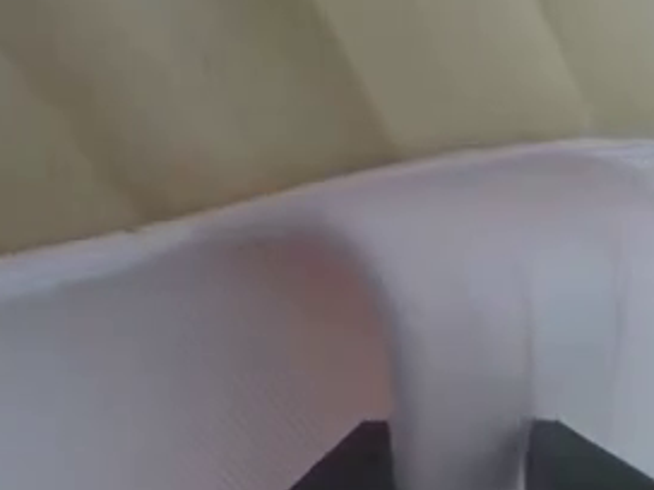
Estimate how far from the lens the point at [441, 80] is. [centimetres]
Somewhere near 17.1 centimetres.
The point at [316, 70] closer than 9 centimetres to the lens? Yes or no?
No
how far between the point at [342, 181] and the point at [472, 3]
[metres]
I get 0.052 metres.
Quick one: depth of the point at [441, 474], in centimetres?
About 10.6 centimetres from the camera.
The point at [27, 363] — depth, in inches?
The point at [27, 363] sits about 5.6 inches away.
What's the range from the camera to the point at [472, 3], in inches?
It's about 6.7 inches away.
